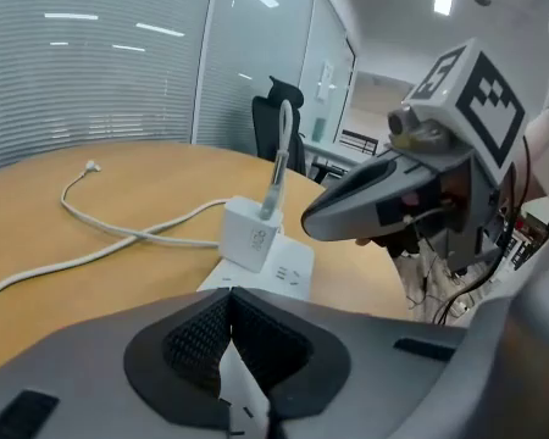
Operator: When you look at this picture and think about how far things are from the camera, which would you say is nearer, point x=229, y=234 or point x=334, y=120?
Robot: point x=229, y=234
Operator: Which is the more faraway one, point x=100, y=262 or point x=240, y=144?
Robot: point x=240, y=144
Operator: Could you work out the distance between point x=367, y=85 and point x=100, y=262 (mm)? Digits only.
Robot: 4239
Operator: Say the depth of point x=367, y=85. Measure in mm. Digits only.
Robot: 2902
Operator: Estimate the camera's range to point x=143, y=281. Measure in mm. Digits only.
Robot: 144
Operator: How far into the scene is point x=221, y=174, counting from the camera (mm)? Digits only.
Robot: 446
Operator: Roughly how far is point x=143, y=281 from point x=240, y=144 in the actual scene (mm)? Digits only.
Robot: 1235
